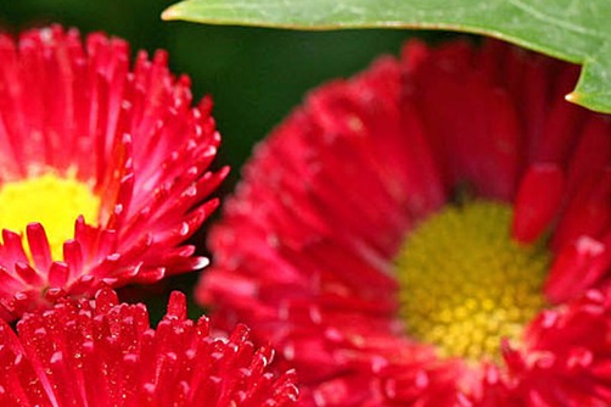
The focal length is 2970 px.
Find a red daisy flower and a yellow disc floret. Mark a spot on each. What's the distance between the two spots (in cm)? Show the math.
Red daisy flower: at (481, 285), depth ≈ 23.5 cm
Yellow disc floret: at (469, 280), depth ≈ 23.6 cm
Gap across the image ≈ 0.1 cm
Depth gap = 23.6 − 23.5 = 0.1 cm
Straight-line distance = √(gap across the image² + depth gap²) = √(0.1² + 0.1²) = 0.1 cm
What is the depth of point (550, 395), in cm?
21.8
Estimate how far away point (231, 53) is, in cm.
31.1
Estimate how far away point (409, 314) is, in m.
0.237
